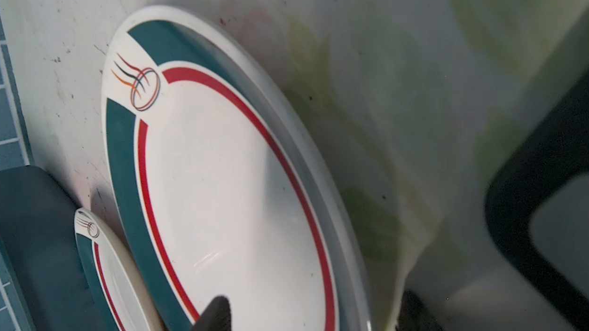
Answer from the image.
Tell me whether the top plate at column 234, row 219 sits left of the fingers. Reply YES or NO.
YES
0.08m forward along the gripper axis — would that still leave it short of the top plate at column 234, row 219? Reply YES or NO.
NO
